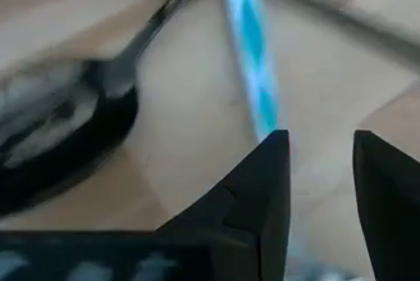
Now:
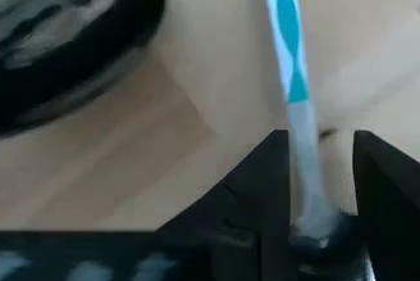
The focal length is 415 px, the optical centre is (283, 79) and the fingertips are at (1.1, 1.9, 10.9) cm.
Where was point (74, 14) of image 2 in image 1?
[59, 126]
